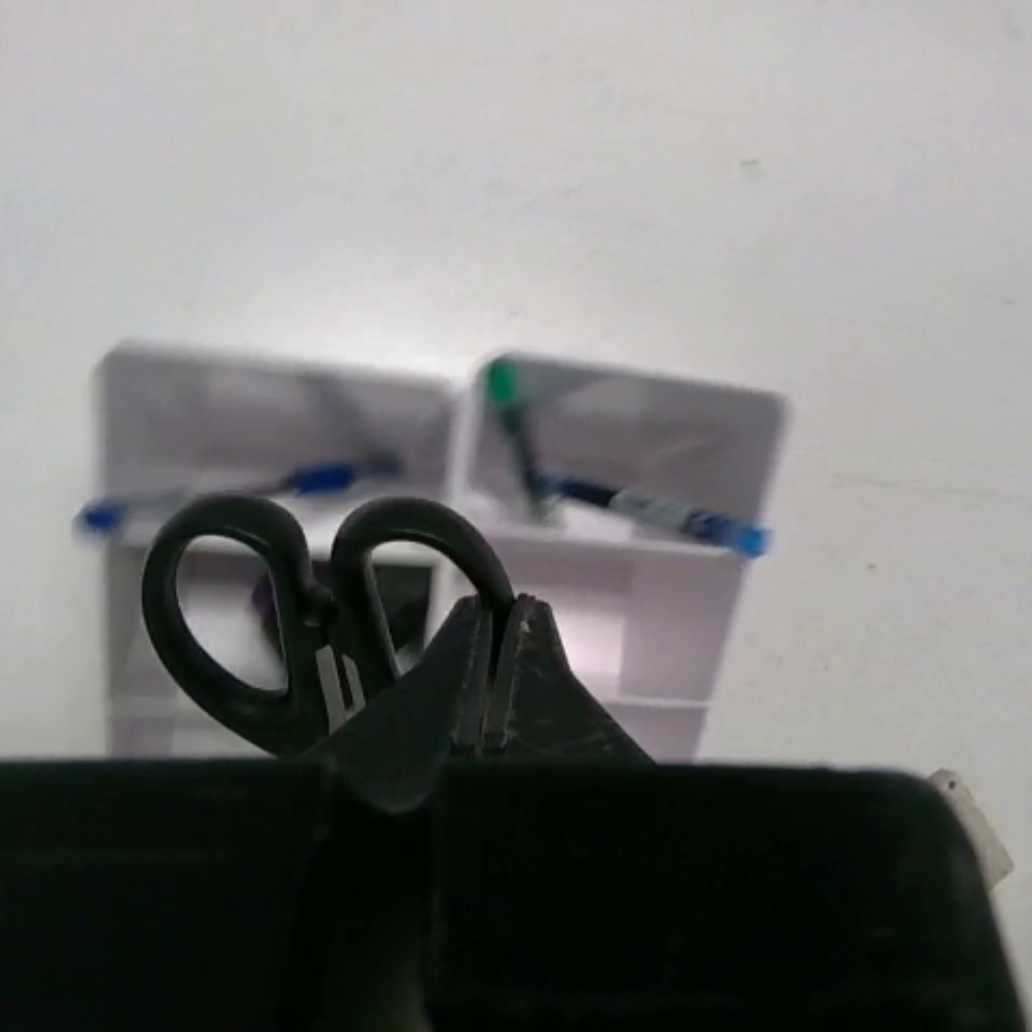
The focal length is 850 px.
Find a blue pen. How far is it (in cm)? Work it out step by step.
Pixel: (669, 514)
Edges: (548, 473), (769, 547)
Size in pixels = sqrt((769 - 548)^2 + (547 - 473)^2) = 233 px
Real size: about 8.1 cm
Depth = focal length * real size / size in pixels = 850 * 8.1 / 233 = 29.5 cm
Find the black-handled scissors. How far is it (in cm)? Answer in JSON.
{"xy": [340, 622], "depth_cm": 14.4}
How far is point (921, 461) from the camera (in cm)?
41.0
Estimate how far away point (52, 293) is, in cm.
33.5
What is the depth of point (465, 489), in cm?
24.3
